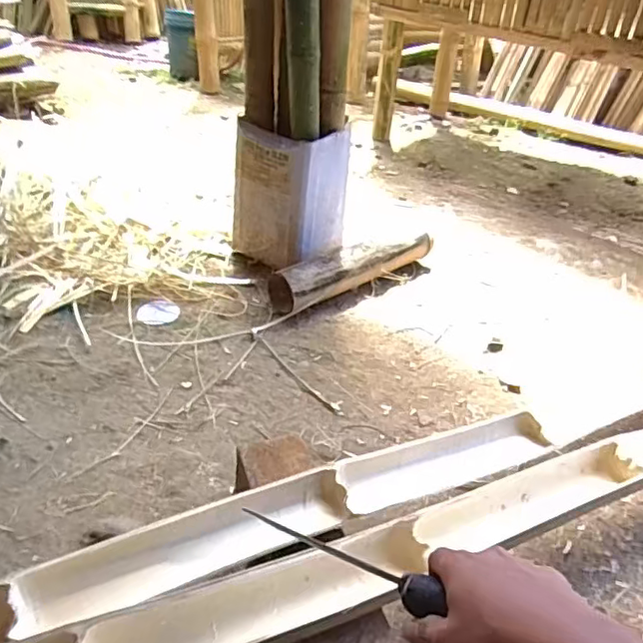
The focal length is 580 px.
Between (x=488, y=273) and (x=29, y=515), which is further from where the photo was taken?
(x=488, y=273)

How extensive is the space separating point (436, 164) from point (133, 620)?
1973mm

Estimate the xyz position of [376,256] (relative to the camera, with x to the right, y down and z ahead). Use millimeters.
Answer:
(136, -161, 1416)

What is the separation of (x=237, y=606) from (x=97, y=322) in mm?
764

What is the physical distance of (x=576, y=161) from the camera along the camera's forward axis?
7.746 ft

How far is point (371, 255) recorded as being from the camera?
1404 mm

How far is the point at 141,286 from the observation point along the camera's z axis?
1.35 metres

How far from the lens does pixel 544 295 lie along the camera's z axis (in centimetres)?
149.1

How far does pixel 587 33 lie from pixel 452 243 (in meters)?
0.79

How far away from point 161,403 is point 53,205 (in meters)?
0.74

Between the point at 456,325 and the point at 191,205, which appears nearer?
the point at 456,325

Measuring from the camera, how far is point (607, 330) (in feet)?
4.44

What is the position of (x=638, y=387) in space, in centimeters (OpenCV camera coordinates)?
(64.2, 13.4, 116.6)

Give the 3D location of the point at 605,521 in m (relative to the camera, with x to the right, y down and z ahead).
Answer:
(0.470, 0.331, 0.952)

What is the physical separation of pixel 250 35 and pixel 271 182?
0.31 m

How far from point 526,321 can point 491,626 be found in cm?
113.2

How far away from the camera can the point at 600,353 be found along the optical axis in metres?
1.27

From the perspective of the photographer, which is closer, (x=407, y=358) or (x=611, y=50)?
(x=407, y=358)

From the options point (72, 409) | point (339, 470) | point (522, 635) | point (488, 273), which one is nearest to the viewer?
point (522, 635)

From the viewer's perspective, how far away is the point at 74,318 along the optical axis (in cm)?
125.3

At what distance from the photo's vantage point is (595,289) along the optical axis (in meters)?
1.56

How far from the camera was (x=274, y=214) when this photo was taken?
141.3cm

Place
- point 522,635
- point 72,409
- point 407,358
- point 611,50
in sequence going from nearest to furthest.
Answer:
point 522,635 < point 72,409 < point 407,358 < point 611,50
